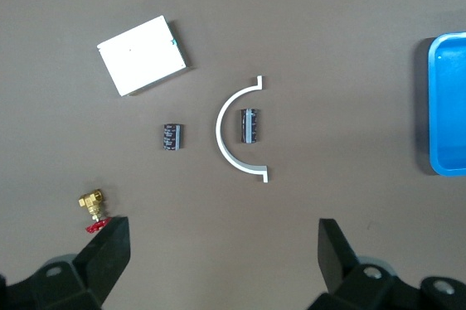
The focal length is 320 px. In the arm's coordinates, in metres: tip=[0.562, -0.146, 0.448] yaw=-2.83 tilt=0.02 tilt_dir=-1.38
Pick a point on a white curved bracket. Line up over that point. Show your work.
White curved bracket: at (254, 169)
Spot straight below the gripper: (238, 129)
Offset right in the picture ≈ 0.030 m
Offset up in the picture ≈ -0.075 m
Picture right, in the arm's axes = (cos(yaw), sin(yaw)) = (cos(-2.83), sin(-2.83)) = (-0.952, -0.307)
Picture up, in the arm's axes = (-sin(yaw), cos(yaw)) = (0.307, -0.952)
Move = offset right × picture right + offset up × picture up = 0.030 × (-0.952, -0.307) + (-0.075) × (0.307, -0.952) = (-0.052, 0.062) m
Goal = tip + move = (0.562, -0.146) + (-0.052, 0.062) = (0.510, -0.084) m
Distance to move = √((-0.052)² + 0.062²) = 0.081 m
Lined up before the move (within 0.02 m)? 0.081 ≥ 0.02, so no
